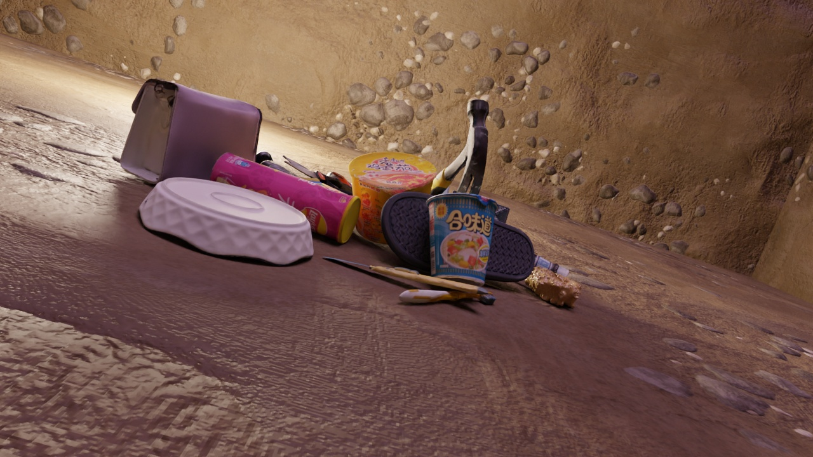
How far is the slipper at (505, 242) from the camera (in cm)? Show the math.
Edges: (381, 214), (532, 270)
Actual span across the view ~ 24.4 cm
Apparent span = sqrt((532 - 381)**2 + (270 - 214)**2) = 161 px
Focal length ~ 580 px
Depth = focal length * actual span / apparent span = 580 * 24.4 / 161 = 87.9 cm
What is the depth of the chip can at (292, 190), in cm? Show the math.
Edges: (212, 167), (356, 222)
Actual span across the view ~ 22.4 cm
Apparent span = sqrt((356 - 212)**2 + (222 - 167)**2) = 154 px
Depth = focal length * actual span / apparent span = 580 * 22.4 / 154 = 84.4 cm
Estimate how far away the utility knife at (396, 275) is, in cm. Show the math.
Edges: (324, 258), (488, 291)
Actual span across the view ~ 20.8 cm
Apparent span = sqrt((488 - 324)**2 + (291 - 258)**2) = 167 px
Depth = focal length * actual span / apparent span = 580 * 20.8 / 167 = 72.2 cm
